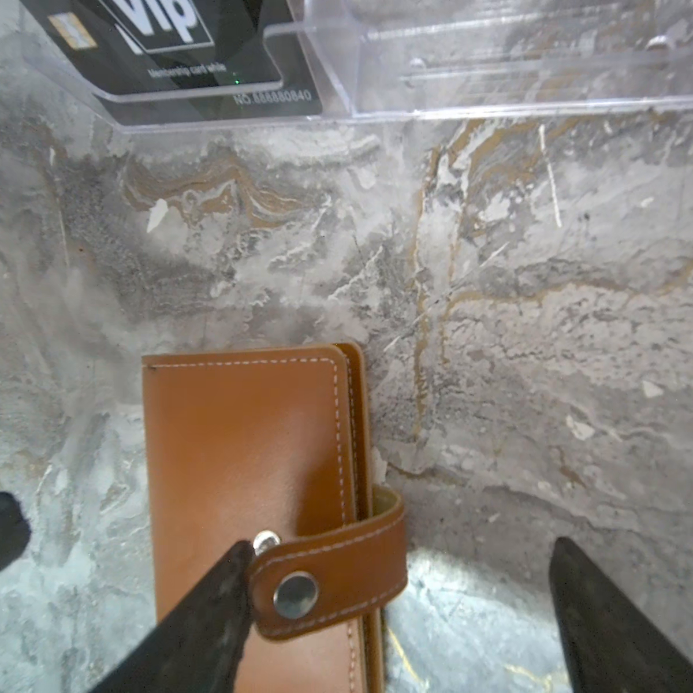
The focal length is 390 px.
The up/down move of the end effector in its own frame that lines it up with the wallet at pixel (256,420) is 0.019 metres up.
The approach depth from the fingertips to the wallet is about 0.027 metres.
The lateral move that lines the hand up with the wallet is 0.040 metres left.
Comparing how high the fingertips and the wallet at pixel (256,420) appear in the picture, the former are lower.
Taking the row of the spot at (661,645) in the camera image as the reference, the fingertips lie above it.
